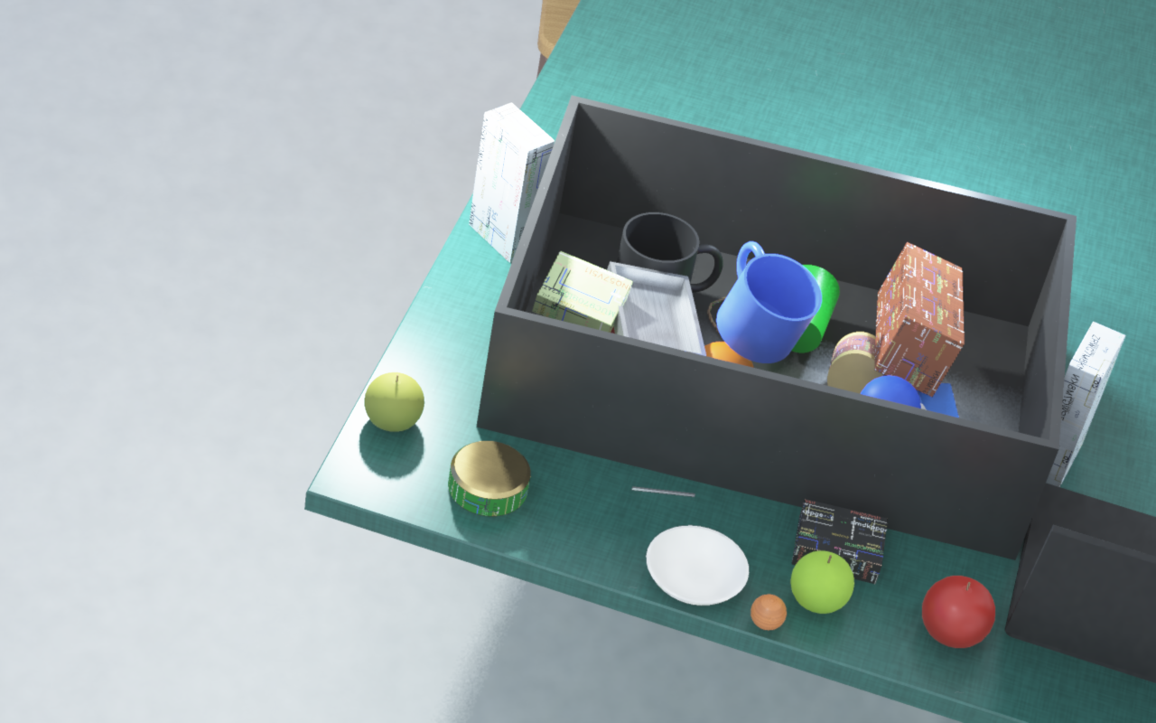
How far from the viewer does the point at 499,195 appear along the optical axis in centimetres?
279.6

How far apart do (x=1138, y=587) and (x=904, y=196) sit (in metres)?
0.62

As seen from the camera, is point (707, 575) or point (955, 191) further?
point (955, 191)

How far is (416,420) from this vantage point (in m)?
2.58

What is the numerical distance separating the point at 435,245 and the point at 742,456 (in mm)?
1447

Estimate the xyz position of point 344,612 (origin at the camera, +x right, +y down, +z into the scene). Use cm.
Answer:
(-32.3, 34.7, 332.9)

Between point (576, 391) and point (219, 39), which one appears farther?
point (219, 39)

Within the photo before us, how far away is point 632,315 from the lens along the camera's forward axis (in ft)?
8.72

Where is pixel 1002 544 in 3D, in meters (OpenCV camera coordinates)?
(0.455, 0.196, 2.578)

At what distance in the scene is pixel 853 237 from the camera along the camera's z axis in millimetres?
2842

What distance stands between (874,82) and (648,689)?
34.61 inches

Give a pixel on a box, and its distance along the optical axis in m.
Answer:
(919,319), 2.570 m

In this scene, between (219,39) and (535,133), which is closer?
(535,133)

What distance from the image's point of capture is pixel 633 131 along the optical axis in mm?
2806

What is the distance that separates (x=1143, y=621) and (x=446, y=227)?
5.954 feet

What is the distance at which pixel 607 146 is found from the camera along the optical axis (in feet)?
9.28

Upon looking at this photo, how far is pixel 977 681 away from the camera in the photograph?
2.46 meters

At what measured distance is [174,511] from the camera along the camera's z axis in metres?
3.42
